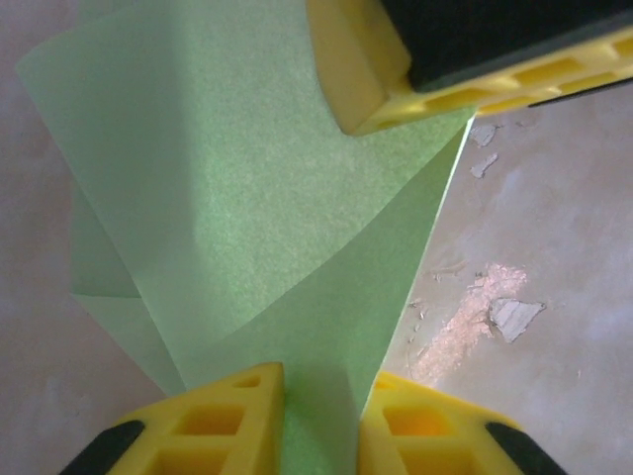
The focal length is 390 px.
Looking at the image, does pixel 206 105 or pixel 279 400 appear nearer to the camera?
pixel 279 400

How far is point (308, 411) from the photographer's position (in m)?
0.086

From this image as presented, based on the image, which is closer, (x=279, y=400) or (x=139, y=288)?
(x=279, y=400)

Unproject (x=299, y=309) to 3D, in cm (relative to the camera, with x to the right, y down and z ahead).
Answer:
(-0.3, 1.8, 10.3)

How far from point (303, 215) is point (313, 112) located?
0.029 m

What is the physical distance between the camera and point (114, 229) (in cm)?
11.0

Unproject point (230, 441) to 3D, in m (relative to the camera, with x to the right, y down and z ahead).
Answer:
(-0.012, 0.031, 0.060)

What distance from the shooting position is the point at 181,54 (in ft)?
0.371

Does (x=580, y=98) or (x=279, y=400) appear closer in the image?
(x=279, y=400)

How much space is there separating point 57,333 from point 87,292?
0.046 ft

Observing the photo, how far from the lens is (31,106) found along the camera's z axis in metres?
0.113

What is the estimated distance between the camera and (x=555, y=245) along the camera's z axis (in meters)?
0.121

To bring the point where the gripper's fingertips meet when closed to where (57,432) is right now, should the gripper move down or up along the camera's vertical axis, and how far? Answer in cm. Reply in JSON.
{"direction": "down", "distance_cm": 1.9}

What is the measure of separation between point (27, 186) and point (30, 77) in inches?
1.28

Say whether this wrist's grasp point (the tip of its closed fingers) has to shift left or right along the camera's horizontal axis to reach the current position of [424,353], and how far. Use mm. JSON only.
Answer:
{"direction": "right", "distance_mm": 33}

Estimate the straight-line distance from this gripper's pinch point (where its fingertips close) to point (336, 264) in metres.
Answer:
0.030

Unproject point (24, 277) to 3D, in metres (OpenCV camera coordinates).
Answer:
(-0.081, 0.010, 0.110)

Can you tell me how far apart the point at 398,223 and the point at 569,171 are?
0.065 metres

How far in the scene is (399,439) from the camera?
0.197 ft

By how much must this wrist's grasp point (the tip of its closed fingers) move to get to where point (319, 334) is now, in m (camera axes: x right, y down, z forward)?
(0.002, -0.011, 0.003)

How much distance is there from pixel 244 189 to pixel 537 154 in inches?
3.65

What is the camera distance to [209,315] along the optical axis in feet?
0.355

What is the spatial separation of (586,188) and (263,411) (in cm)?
12.0

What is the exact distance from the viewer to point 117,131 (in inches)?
4.40

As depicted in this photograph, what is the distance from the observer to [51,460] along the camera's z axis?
10.6 centimetres
